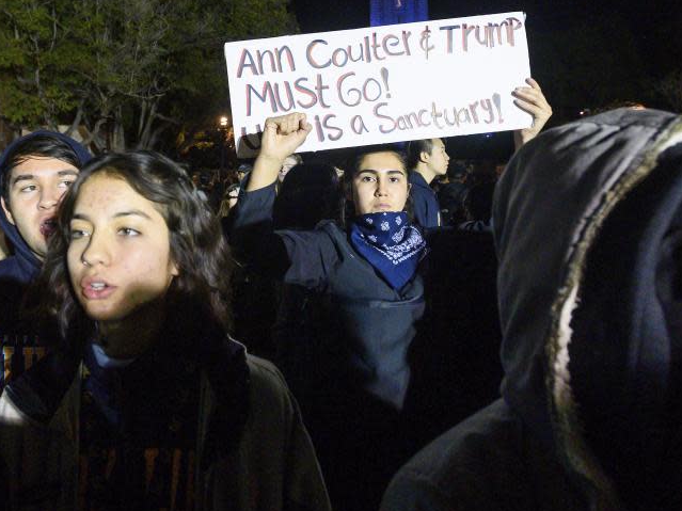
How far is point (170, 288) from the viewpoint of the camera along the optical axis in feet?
6.88

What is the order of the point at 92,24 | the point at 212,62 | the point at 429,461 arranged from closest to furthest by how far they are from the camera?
the point at 429,461
the point at 92,24
the point at 212,62

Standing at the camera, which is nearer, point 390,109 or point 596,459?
point 596,459

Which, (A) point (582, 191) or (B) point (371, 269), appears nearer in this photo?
(A) point (582, 191)

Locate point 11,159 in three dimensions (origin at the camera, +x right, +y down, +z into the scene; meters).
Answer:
(-1.22, -0.36, 2.63)

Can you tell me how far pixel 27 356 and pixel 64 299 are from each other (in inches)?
13.7

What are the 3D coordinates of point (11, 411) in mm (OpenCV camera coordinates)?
(-862, 408, 1845)

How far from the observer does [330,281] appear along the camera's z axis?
335cm

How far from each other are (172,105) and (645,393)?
32220mm

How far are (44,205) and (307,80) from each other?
1.62 meters

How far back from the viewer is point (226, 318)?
88.0 inches

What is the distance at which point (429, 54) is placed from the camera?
3809 mm

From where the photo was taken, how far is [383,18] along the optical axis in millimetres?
16122

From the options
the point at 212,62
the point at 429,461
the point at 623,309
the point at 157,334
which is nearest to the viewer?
the point at 623,309

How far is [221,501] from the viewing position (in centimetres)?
180

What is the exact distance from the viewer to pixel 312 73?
12.2ft

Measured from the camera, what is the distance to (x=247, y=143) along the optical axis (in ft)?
11.8

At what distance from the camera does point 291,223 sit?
5502 millimetres

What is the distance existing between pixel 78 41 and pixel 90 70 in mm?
959

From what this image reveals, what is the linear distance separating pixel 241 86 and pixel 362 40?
688mm

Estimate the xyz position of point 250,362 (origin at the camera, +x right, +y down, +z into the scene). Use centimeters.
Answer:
(-27, 31, 206)

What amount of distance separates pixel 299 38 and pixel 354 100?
0.44 meters

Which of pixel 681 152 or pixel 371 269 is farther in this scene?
pixel 371 269
